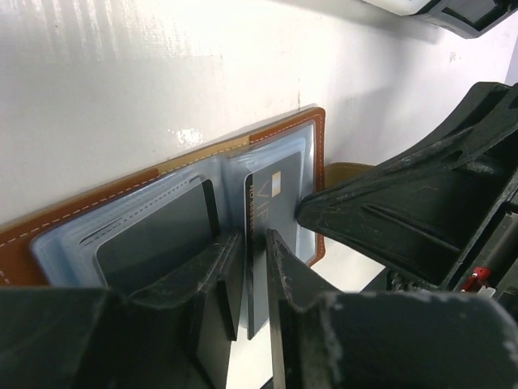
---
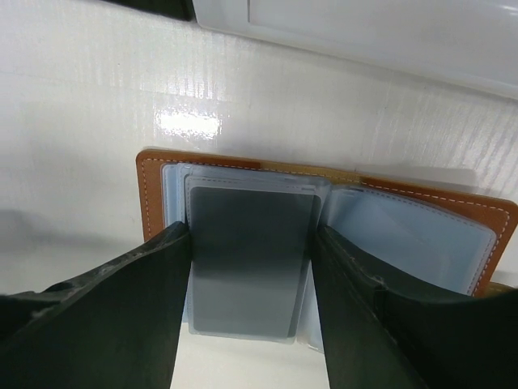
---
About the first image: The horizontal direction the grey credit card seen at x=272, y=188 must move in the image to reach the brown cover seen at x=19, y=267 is left.
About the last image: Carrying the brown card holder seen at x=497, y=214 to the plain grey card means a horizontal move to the left in the frame.
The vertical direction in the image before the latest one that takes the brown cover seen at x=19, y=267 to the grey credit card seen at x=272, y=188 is up.
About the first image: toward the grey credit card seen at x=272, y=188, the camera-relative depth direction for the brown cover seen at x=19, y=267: farther
